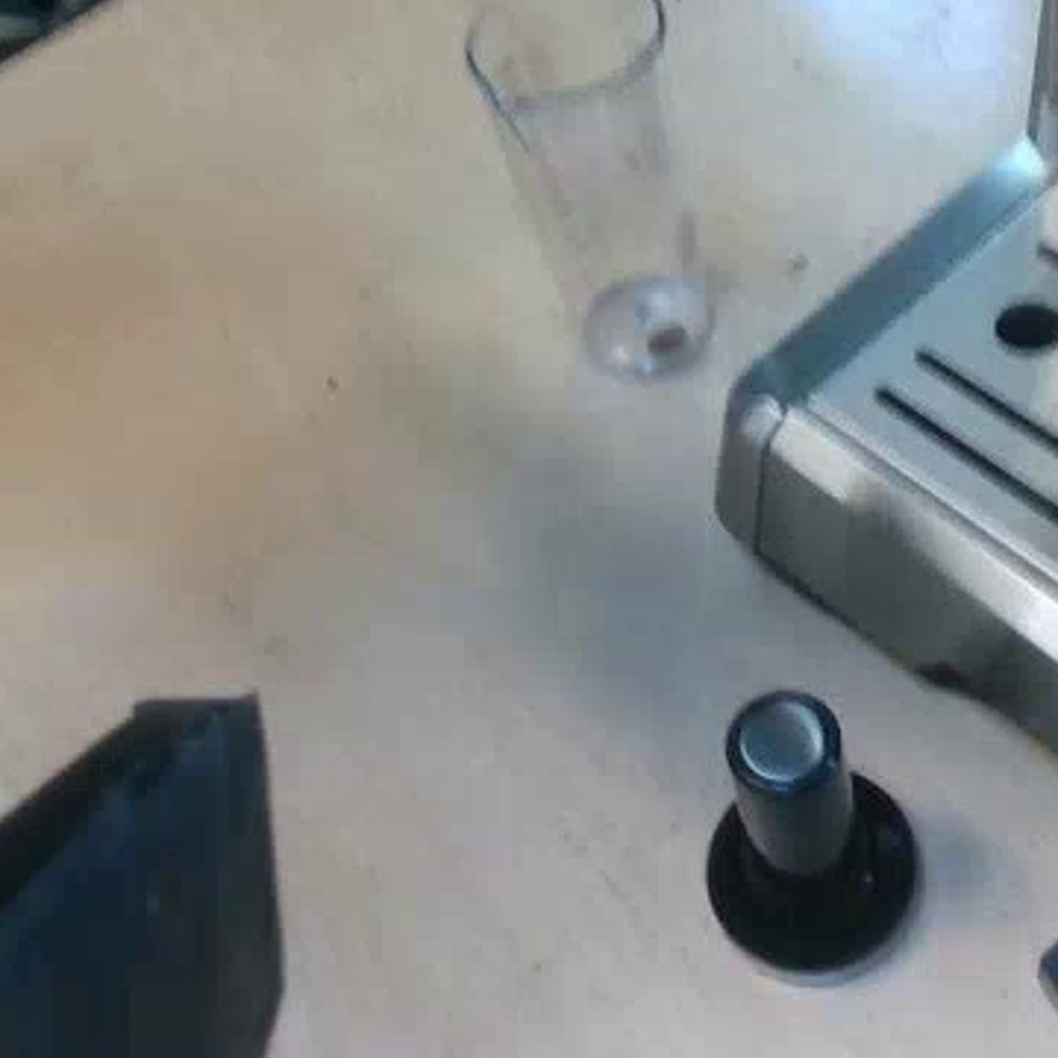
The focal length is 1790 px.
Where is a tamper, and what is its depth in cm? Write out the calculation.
Location: (803, 839)
Endpoints: (722, 822), (914, 851)
Size in pixels = sqrt((914 - 722)^2 + (851 - 822)^2) = 194 px
Real size: about 4.6 cm
Distance from the camera = focal length * real size / size in pixels = 1790 * 4.6 / 194 = 42.4 cm
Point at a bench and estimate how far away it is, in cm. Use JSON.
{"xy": [251, 383], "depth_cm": 55.6}
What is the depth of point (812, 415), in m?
0.448
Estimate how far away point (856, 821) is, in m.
0.413
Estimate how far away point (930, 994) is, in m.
0.411
